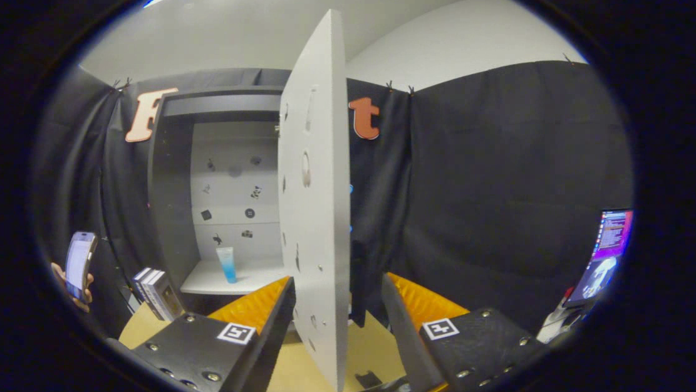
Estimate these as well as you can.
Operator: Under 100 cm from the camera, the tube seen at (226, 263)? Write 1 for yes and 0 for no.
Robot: 1
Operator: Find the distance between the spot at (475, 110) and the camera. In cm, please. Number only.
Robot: 73.4
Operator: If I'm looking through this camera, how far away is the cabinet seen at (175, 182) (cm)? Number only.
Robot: 45.3
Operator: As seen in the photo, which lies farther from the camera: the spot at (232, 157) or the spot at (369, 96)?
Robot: spot at (369, 96)
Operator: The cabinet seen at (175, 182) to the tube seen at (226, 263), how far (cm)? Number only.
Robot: 31.9
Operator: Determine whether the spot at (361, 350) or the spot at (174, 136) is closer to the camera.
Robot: spot at (174, 136)
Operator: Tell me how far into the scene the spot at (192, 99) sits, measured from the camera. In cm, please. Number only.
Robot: 35.9
